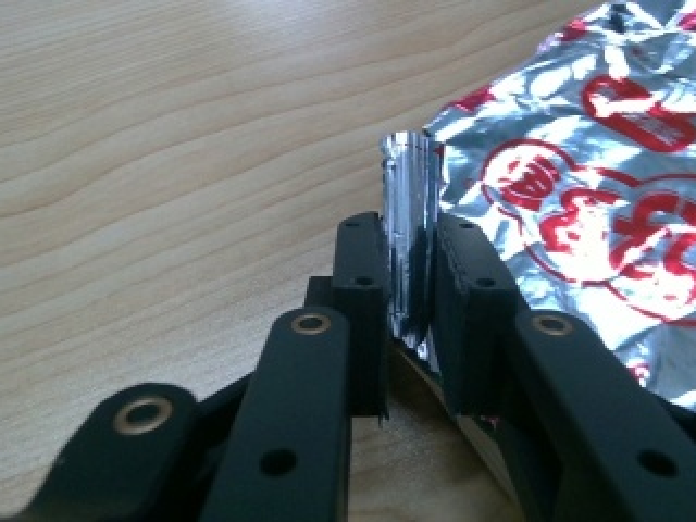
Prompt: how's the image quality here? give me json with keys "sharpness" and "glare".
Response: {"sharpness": "a bit soft", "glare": "bright reflections on the foil"}

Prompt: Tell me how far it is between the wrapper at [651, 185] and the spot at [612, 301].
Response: 1.5 inches

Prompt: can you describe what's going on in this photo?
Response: a black two-fingered gripper is holding a small, shiny silver cylinder-shaped piece upright between its jaws. on the right there's a crinkled silver foil sheet with red printing on it. everything is over a light wood-grain surface.

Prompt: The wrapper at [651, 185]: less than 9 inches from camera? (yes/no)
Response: Yes

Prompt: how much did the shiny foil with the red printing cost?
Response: i can't tell its price from the photo.

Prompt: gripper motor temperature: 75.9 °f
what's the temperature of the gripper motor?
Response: the gripper motor is at 75.9 °f.

